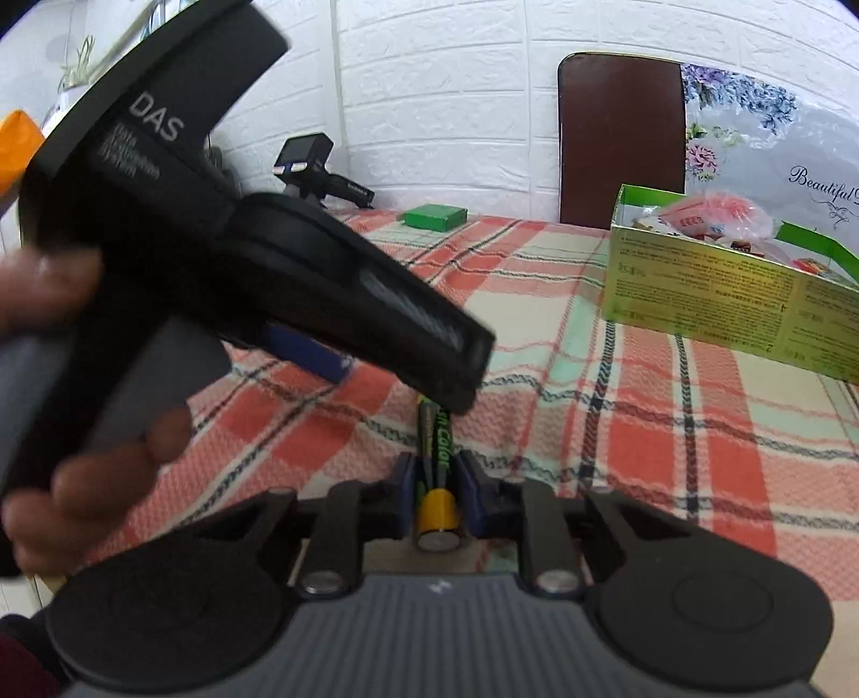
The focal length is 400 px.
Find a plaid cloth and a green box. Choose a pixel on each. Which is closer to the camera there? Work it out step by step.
Plaid cloth: at (744, 444), depth ~ 15.2 cm
Green box: at (430, 216), depth ~ 47.3 cm
Depths: 15.2 < 47.3
Closer: plaid cloth
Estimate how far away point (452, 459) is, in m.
0.131
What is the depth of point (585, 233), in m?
0.458
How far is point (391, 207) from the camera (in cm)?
64.3
